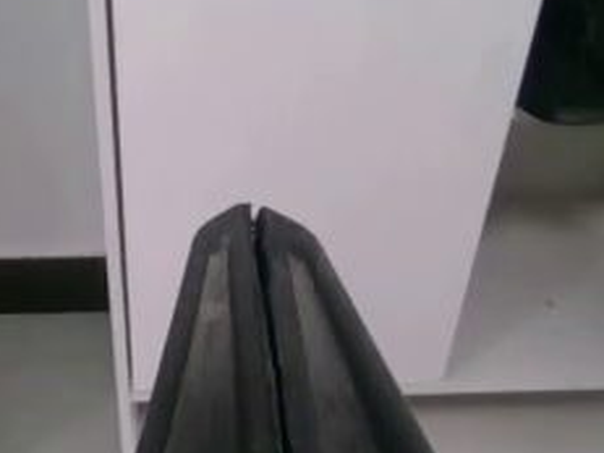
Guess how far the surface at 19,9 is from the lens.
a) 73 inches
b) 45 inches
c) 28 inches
c
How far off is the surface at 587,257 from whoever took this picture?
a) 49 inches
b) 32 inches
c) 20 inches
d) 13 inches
b
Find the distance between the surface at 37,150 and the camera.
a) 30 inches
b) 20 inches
a
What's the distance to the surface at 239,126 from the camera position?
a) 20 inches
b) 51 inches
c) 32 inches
a
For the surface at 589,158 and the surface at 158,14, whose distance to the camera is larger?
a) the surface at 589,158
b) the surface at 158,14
a
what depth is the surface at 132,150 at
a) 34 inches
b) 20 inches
b
